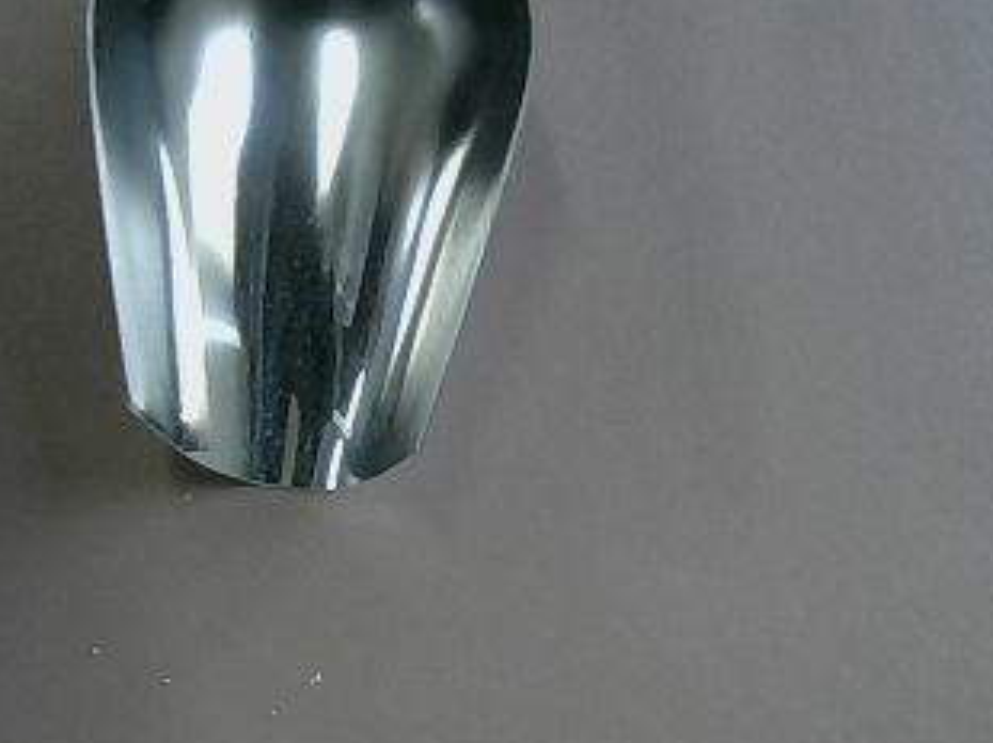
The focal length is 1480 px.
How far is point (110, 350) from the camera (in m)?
0.358
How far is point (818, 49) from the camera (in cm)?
36.3
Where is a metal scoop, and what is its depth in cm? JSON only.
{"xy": [305, 168], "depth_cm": 33.6}
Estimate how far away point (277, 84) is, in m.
0.334
